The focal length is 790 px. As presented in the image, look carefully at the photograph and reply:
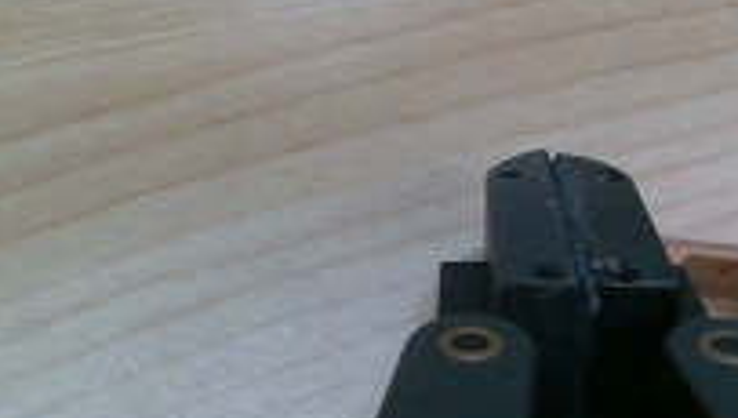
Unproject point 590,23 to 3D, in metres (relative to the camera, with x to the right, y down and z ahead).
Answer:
(0.038, -0.032, 0.132)

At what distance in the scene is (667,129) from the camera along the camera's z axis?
0.122 meters

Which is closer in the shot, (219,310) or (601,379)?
(601,379)

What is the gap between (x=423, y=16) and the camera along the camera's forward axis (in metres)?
0.130

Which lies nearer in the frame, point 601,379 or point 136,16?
point 601,379

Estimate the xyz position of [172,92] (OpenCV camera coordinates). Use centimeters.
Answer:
(-2.8, -1.7, 12.0)

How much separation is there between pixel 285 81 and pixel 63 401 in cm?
5.4

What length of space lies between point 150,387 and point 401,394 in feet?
0.155

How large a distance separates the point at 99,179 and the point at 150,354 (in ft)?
0.086

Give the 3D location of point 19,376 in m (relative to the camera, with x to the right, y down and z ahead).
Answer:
(-0.041, 0.020, 0.100)

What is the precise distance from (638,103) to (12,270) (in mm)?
94

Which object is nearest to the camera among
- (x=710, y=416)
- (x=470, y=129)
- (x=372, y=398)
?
(x=710, y=416)

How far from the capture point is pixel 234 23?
127 mm

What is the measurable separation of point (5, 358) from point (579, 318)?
69 mm

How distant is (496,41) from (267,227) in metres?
0.049

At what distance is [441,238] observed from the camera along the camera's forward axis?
0.111 meters

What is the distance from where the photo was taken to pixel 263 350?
0.103m

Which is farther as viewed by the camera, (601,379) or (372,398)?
(372,398)

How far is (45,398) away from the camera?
0.099 m

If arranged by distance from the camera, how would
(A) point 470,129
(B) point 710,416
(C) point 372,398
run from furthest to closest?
1. (A) point 470,129
2. (C) point 372,398
3. (B) point 710,416

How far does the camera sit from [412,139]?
119mm

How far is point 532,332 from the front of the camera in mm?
74

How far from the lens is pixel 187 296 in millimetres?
106
